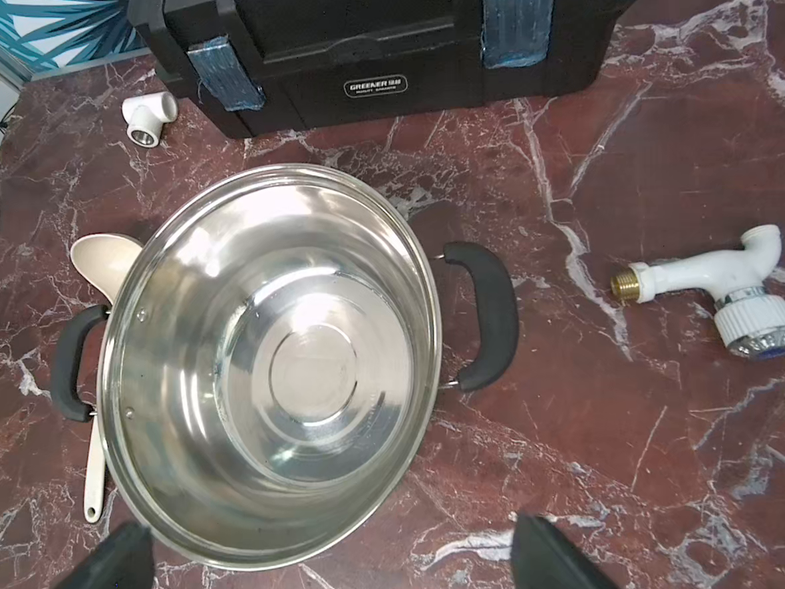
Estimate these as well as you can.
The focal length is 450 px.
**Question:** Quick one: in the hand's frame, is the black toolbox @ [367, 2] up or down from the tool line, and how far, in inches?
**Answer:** Move the gripper 4.5 in up.

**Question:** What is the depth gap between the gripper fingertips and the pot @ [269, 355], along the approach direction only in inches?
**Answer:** Looks like 11.6 in.

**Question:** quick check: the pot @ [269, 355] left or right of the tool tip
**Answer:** Looks like left.

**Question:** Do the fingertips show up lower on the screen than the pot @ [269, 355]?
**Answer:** Yes.

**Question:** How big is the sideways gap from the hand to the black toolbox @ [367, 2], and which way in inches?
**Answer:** Maybe 1.1 in to the right.

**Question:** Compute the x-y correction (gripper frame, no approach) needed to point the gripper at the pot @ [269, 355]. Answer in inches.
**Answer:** Move the gripper 2.3 in to the left and 6.4 in down.

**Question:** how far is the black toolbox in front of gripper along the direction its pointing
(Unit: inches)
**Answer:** 13.3 in from the fingertips.

